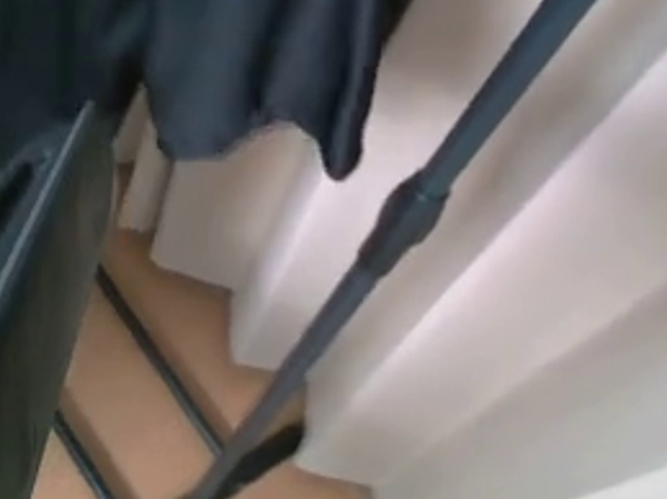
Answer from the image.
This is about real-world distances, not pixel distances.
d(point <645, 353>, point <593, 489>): 0.13 meters.
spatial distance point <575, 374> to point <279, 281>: 0.43 meters.
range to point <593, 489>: 0.74 meters.
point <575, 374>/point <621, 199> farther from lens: Point <575, 374>.
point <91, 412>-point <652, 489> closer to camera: Point <652, 489>.
